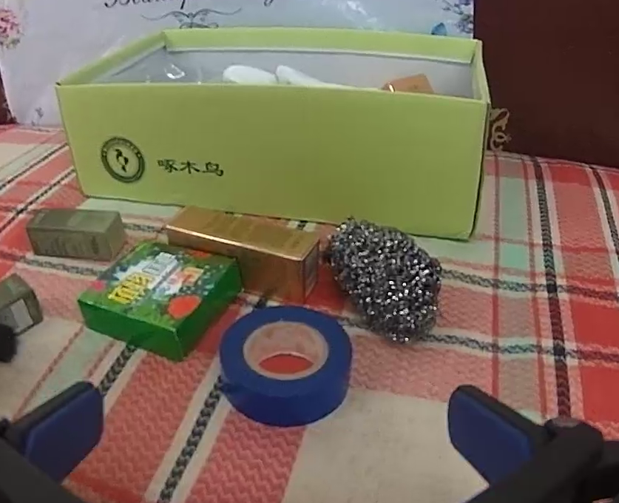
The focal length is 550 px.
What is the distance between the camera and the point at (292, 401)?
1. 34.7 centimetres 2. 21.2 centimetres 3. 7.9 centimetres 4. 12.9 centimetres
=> 2. 21.2 centimetres
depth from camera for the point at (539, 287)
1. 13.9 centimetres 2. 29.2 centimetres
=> 2. 29.2 centimetres
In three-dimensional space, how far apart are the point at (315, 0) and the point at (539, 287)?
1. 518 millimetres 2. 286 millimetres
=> 2. 286 millimetres
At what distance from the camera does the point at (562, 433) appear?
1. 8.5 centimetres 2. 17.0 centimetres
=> 1. 8.5 centimetres
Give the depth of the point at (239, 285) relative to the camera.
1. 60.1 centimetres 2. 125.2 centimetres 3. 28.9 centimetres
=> 3. 28.9 centimetres
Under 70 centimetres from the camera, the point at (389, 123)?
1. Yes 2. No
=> 1. Yes
